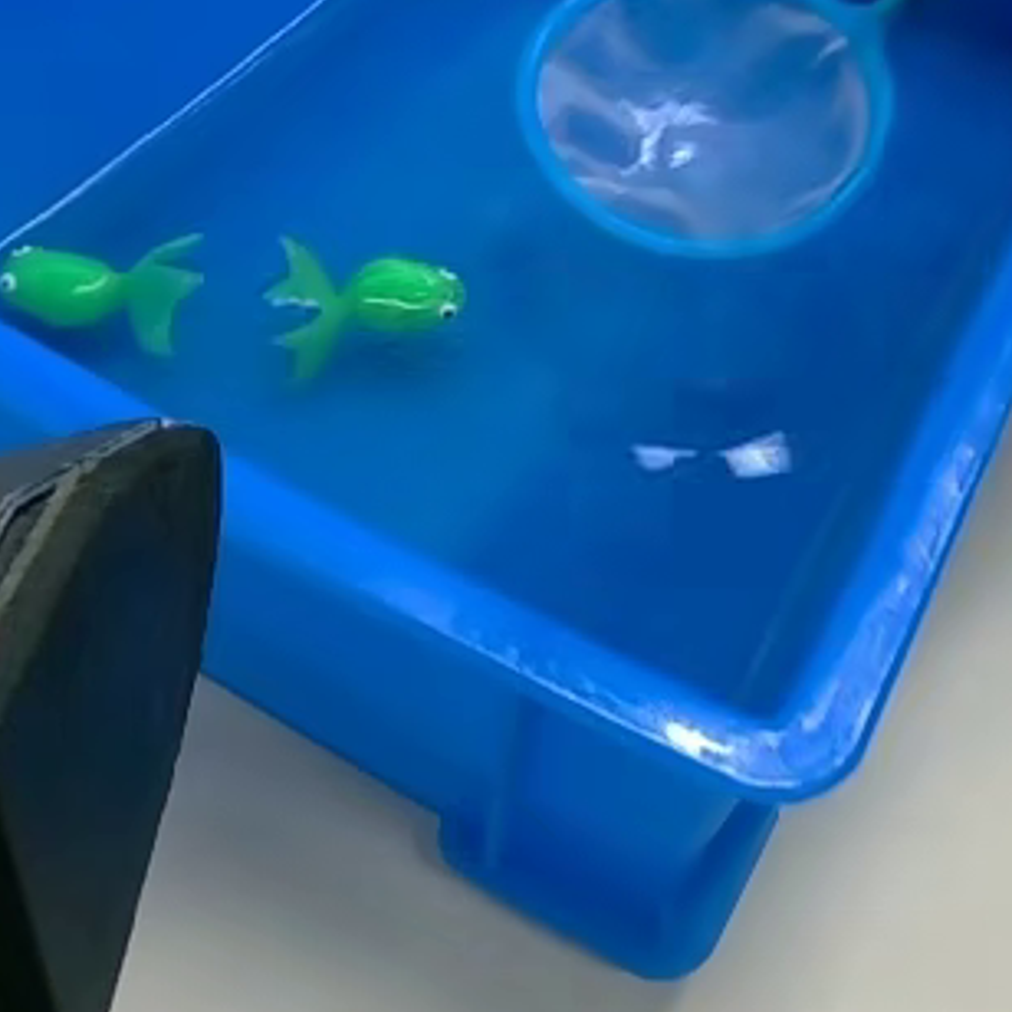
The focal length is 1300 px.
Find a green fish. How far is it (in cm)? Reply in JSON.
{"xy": [60, 287], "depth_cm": 24.2}
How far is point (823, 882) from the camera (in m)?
0.22
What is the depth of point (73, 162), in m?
0.26
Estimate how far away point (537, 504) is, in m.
0.24
